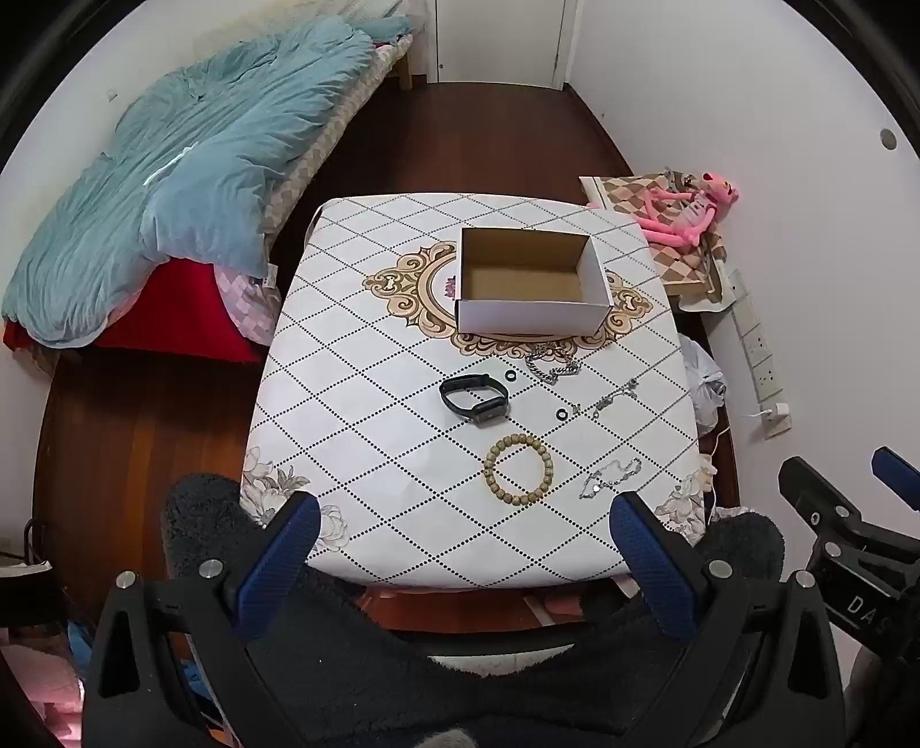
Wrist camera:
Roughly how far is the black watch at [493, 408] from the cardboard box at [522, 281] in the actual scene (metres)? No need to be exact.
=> ~0.20 metres
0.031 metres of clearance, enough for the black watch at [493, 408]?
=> no
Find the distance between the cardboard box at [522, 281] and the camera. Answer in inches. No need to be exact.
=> ~18 inches
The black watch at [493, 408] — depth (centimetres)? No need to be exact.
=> ~37 centimetres
